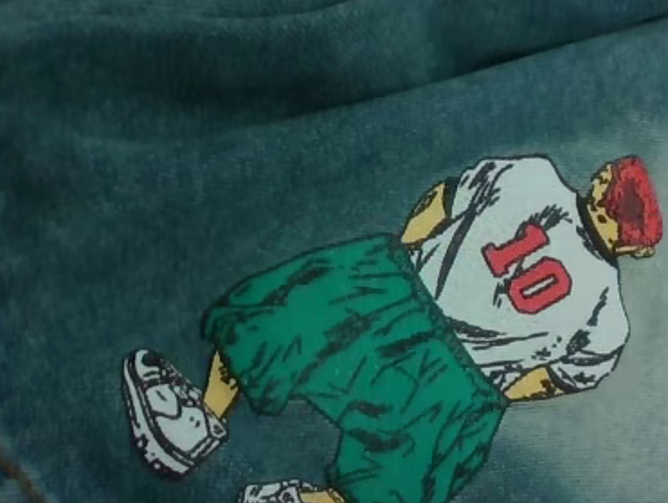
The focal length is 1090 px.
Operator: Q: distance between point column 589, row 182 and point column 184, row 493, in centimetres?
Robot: 14.0
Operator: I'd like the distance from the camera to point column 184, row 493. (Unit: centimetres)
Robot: 19.5
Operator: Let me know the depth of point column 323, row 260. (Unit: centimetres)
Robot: 23.1
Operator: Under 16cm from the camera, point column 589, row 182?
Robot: No.
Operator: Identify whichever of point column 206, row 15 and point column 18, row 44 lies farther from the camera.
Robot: point column 206, row 15
